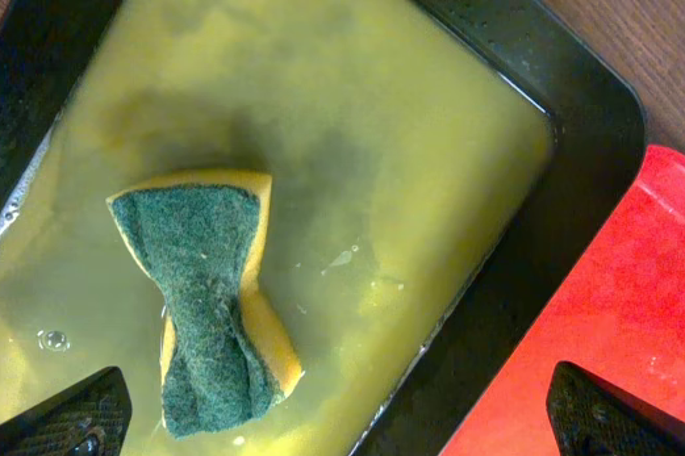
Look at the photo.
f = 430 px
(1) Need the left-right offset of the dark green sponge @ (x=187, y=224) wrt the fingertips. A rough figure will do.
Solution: 0.05 m left
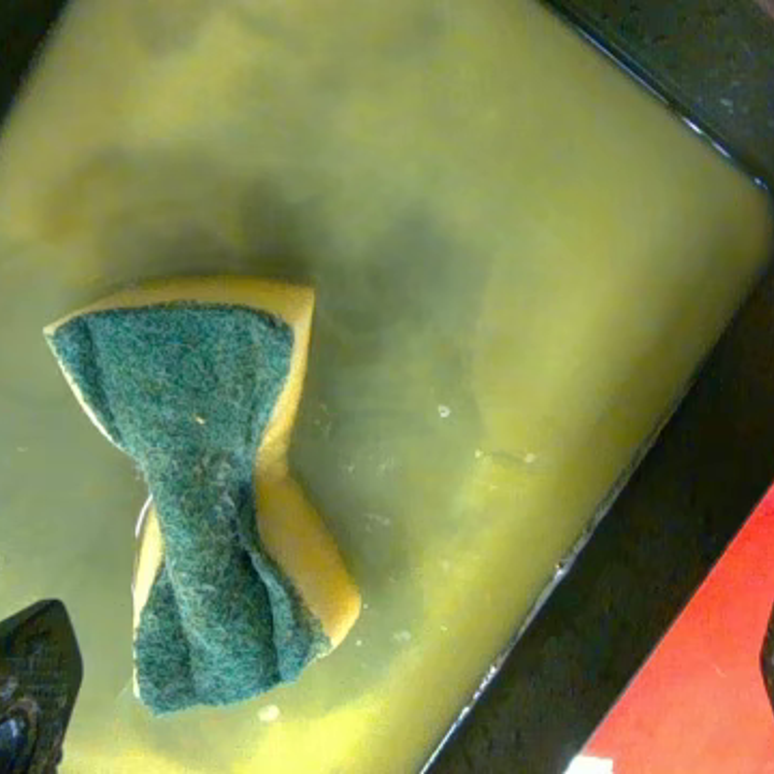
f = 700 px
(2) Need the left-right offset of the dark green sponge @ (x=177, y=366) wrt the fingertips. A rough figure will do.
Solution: 0.05 m left
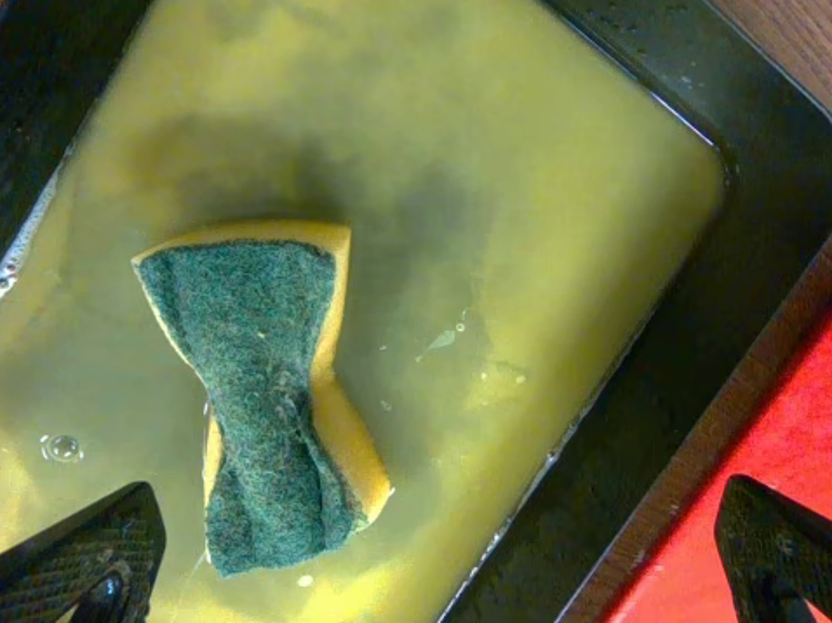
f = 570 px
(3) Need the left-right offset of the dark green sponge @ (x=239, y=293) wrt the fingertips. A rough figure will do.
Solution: 0.05 m left
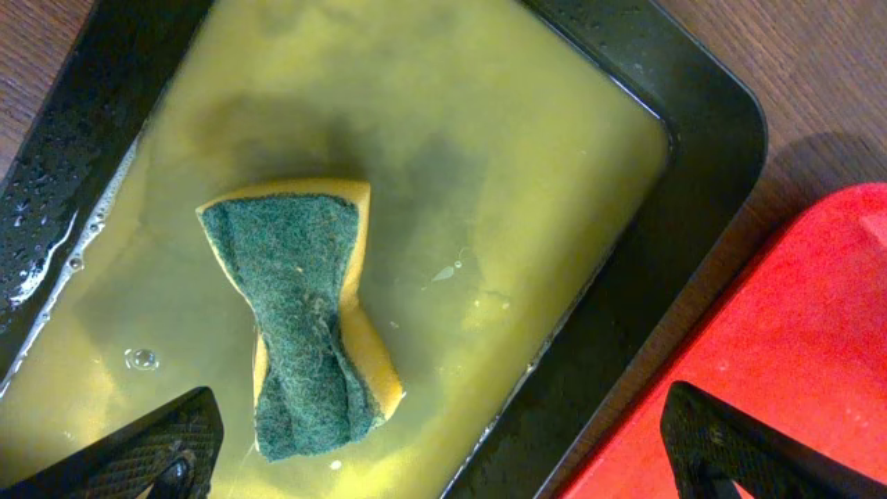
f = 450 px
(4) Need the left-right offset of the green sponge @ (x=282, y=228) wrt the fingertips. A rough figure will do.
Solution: 0.05 m left
